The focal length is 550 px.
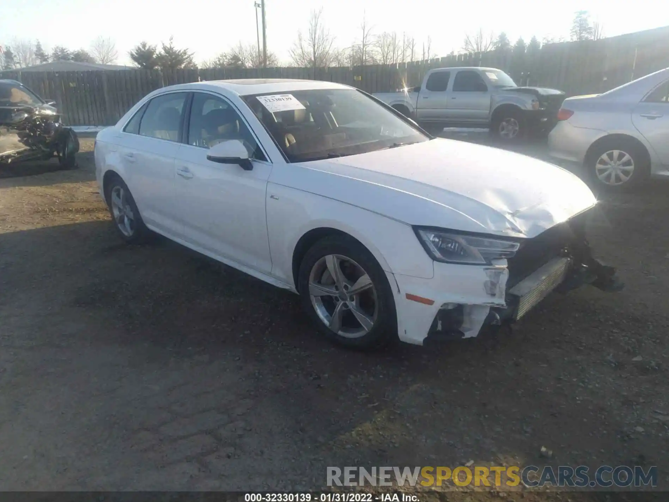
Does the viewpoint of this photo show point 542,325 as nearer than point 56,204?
Yes

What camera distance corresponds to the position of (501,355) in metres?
3.53

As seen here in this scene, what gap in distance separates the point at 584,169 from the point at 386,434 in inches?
238

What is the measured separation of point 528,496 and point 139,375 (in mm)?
2329

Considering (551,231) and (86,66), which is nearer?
(551,231)

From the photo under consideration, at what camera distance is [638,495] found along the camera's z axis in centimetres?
241

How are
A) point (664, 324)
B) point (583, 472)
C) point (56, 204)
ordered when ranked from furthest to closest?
point (56, 204) > point (664, 324) > point (583, 472)

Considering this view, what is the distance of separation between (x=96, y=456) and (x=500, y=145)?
37.3 ft

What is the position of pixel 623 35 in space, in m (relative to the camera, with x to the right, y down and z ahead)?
(9.57, -7.13, 18.32)

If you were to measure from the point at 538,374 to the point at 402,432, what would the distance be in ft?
3.28

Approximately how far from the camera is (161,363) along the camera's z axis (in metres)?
3.59

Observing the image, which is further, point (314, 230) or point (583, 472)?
point (314, 230)

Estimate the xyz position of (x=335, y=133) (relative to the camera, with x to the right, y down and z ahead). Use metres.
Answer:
(0.01, -0.91, 4.29)

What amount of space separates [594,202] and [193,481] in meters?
3.08

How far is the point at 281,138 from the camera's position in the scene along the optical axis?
13.1 feet

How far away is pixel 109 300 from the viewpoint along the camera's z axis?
15.1 feet

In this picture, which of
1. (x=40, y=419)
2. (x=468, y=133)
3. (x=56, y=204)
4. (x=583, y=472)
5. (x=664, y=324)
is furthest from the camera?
(x=468, y=133)

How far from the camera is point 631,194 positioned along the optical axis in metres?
7.18

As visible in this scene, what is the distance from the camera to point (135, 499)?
8.12 feet

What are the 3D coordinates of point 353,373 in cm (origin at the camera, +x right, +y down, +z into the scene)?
(12, 75, 339)

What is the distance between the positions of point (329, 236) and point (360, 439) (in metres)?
1.27

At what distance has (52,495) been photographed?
8.27 feet

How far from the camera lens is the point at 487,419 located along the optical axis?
2916 mm
